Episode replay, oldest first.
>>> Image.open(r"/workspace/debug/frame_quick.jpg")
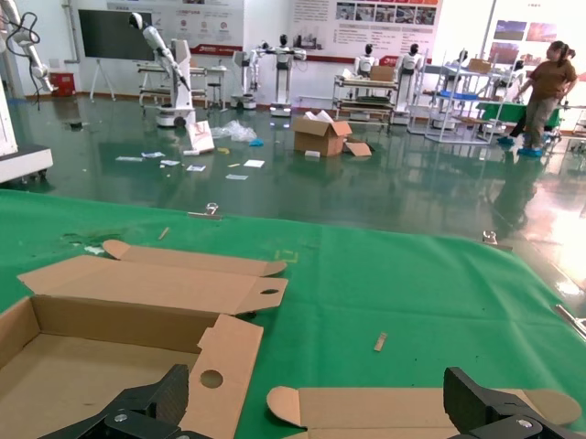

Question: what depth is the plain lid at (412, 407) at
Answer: 0.354 meters

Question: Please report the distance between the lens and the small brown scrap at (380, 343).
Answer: 0.444 meters

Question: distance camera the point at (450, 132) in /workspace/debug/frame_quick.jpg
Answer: 5.139 meters

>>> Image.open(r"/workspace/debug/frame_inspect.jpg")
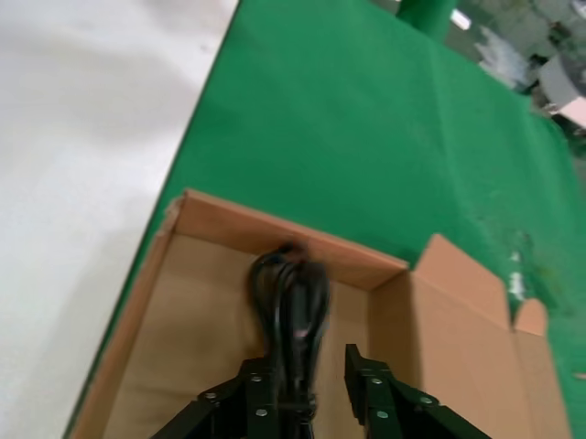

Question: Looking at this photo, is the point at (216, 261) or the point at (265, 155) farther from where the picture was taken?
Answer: the point at (265, 155)

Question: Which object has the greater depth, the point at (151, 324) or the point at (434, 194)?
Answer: the point at (434, 194)

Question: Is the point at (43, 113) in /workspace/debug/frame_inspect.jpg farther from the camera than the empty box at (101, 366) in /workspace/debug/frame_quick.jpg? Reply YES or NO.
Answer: NO

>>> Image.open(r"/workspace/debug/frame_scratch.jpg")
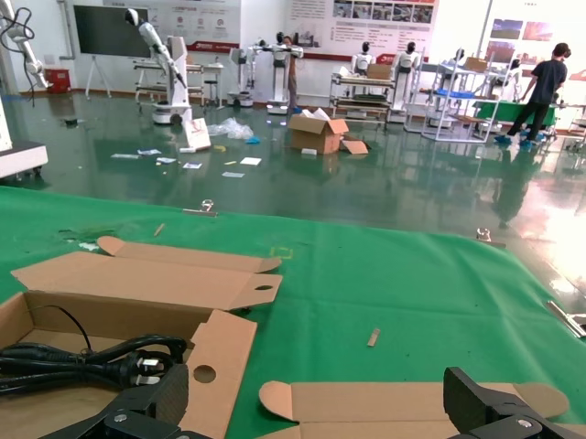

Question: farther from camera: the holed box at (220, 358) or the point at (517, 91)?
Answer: the point at (517, 91)

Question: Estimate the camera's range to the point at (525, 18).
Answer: 4.741 meters

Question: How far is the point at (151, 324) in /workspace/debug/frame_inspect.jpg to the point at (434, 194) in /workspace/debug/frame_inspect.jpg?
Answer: 0.327 meters

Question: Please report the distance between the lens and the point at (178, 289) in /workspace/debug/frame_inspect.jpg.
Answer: 0.242 meters

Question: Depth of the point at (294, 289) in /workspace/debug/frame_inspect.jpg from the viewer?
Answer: 0.244 meters

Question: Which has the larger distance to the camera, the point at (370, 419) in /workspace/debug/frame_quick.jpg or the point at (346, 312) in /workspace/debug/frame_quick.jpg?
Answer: the point at (346, 312) in /workspace/debug/frame_quick.jpg

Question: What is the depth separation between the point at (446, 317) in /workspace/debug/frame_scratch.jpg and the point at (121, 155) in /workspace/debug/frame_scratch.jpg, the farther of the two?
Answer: 3.014 meters

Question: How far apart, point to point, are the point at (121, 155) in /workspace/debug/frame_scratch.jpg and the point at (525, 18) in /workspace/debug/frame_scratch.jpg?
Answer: 5.353 meters

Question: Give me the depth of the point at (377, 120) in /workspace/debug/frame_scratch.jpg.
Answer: 5.498 meters

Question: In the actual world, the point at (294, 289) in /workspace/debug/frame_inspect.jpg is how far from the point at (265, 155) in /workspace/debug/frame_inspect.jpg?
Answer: 0.141 meters

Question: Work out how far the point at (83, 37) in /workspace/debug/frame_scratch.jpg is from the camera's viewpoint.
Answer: 5.360 meters

